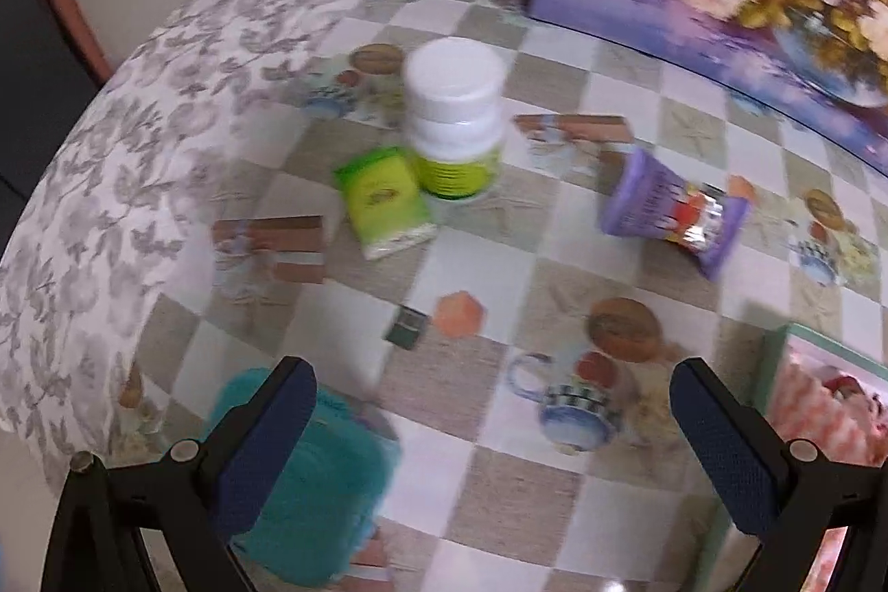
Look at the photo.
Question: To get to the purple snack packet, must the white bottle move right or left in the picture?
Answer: right

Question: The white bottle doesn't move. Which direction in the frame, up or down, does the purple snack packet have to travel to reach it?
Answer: up

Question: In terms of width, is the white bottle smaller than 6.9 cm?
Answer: yes

